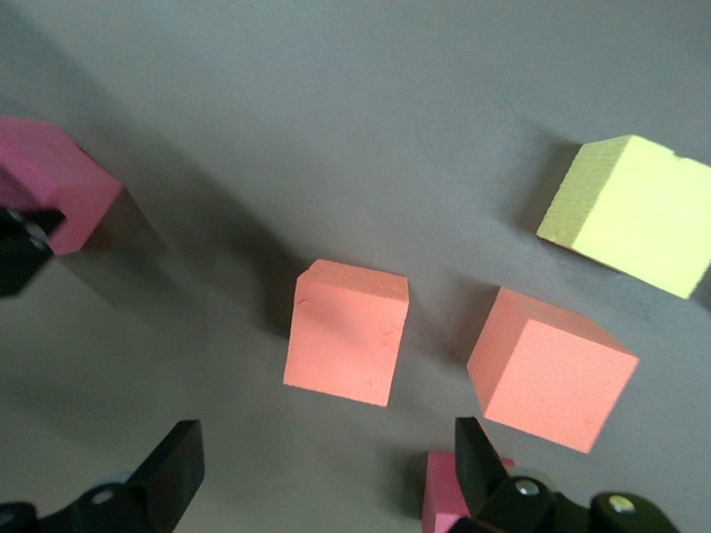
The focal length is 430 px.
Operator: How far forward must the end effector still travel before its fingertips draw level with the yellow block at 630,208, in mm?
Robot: 45 millimeters
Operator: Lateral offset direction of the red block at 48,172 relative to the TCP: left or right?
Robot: left
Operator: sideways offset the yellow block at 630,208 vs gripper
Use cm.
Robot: 13.9 centimeters right
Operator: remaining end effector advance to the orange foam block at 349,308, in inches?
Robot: 2.4 inches
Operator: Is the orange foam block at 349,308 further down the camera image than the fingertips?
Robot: no
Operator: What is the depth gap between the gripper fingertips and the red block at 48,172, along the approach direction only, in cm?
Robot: 7.3 centimeters
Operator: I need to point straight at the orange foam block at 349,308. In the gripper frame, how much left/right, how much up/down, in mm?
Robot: 7 millimeters right, 33 millimeters up
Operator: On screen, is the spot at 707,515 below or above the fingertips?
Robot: below
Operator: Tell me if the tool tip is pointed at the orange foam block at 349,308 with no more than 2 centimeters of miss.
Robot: no
